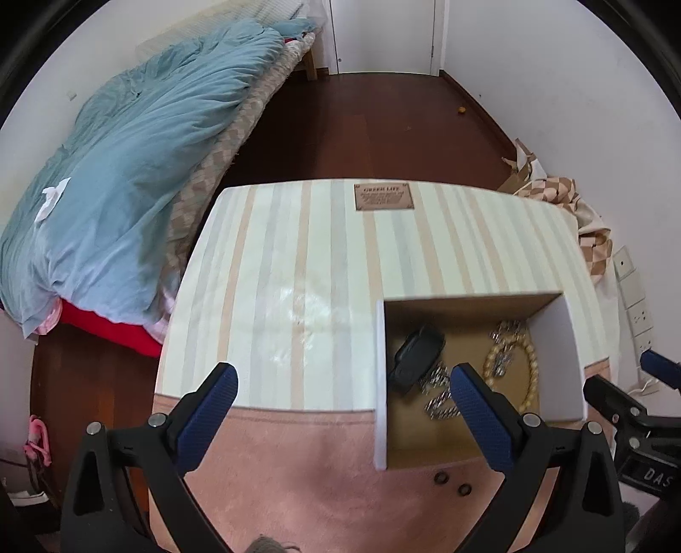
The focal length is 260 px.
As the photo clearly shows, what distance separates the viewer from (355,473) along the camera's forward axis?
0.624 feet

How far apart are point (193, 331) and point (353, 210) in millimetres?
242

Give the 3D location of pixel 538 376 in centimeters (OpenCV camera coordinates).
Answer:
(20.3, 9.0, 20.3)

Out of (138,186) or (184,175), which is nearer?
(138,186)

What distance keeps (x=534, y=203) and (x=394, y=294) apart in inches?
11.19

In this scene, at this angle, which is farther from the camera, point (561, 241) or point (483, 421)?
point (561, 241)

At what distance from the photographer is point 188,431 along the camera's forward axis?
0.063m

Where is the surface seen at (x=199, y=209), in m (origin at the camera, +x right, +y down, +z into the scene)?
(-0.261, -0.146, 0.413)

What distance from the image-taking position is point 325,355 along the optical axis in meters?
0.242

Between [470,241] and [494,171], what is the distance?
1.024m

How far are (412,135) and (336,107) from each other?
1.745 feet

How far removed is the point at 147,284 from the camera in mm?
278

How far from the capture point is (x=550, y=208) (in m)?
0.305

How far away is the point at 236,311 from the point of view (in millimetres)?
268

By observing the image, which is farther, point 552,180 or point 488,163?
point 488,163

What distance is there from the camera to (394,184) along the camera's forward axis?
0.331m

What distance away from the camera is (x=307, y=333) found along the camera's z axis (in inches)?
9.94
